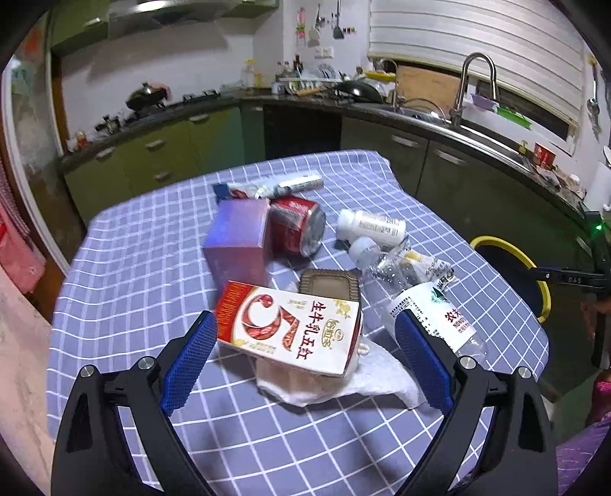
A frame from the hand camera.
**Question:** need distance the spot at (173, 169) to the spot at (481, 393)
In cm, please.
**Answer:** Looks like 162.3 cm.

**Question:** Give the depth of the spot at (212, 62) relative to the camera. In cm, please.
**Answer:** Estimated at 137.2 cm.

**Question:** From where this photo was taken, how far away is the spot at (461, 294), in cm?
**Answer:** It's 23.7 cm away.

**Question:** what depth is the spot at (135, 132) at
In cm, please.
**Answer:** Depth: 98.0 cm.

